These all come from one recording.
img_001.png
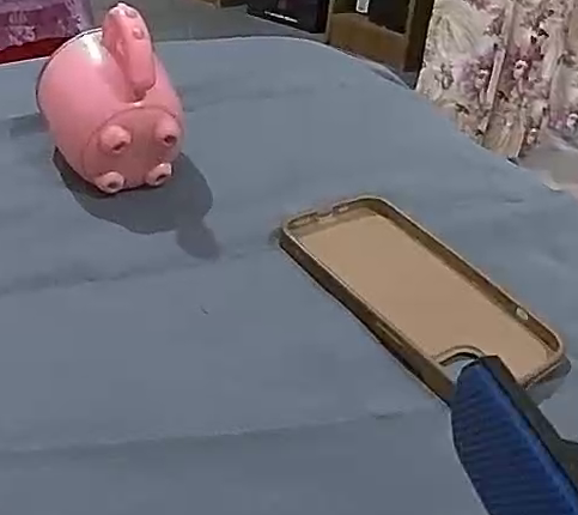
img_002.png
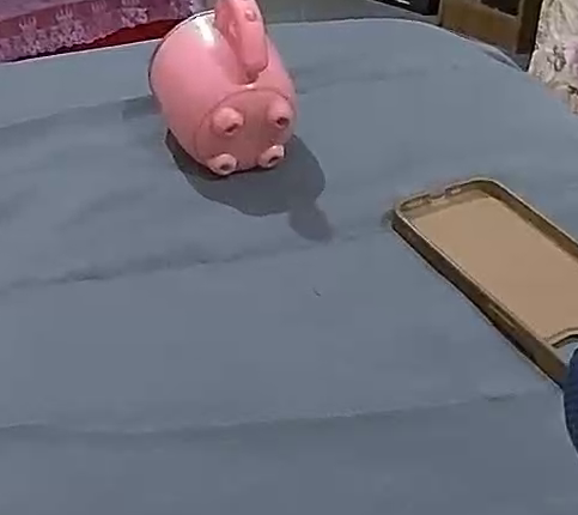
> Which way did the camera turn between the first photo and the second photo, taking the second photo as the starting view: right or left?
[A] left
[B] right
[B] right
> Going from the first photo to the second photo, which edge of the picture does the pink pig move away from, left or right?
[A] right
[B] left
[B] left
